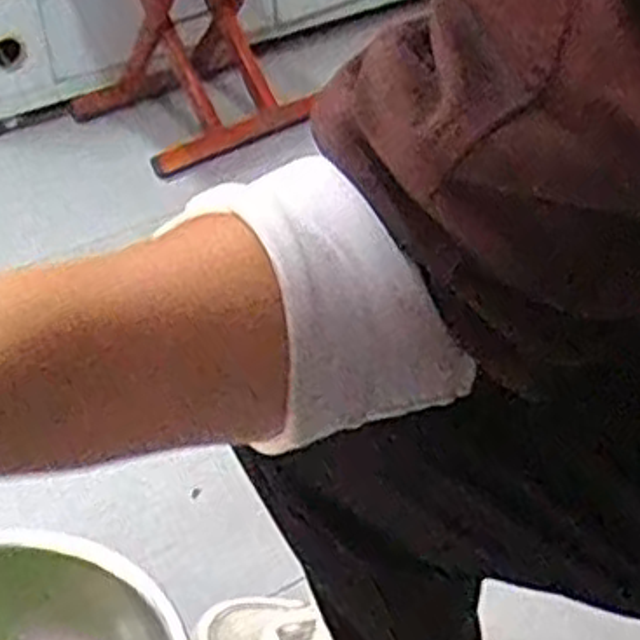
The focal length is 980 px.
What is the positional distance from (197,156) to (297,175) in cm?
108.4

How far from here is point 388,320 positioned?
11.76 inches

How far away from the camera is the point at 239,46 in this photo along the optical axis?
154.8 cm

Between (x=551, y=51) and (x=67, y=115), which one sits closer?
(x=551, y=51)

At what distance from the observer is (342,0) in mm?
1741

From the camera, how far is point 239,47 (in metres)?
1.553

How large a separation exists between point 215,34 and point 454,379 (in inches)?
50.31

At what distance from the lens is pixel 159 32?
1378 millimetres

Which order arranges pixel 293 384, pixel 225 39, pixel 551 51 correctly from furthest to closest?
pixel 225 39, pixel 293 384, pixel 551 51

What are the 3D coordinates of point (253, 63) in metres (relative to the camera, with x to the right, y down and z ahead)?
(-0.108, -0.415, 1.594)

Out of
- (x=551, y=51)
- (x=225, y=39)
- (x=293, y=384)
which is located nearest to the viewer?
(x=551, y=51)

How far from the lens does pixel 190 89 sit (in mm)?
1545

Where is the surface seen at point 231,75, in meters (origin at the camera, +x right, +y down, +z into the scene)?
(-0.141, -0.385, 1.553)

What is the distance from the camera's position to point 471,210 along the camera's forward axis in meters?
0.279

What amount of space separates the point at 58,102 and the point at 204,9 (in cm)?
28.0

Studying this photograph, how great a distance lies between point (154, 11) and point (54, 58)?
0.769 ft

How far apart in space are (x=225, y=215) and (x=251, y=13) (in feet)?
4.409

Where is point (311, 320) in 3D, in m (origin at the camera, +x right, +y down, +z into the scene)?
(-0.003, 0.000, 0.282)

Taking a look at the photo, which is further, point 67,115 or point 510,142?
point 67,115

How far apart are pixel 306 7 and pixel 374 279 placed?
146.3cm

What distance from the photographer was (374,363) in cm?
30.2

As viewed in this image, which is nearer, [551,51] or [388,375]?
[551,51]

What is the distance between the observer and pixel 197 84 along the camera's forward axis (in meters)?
1.548
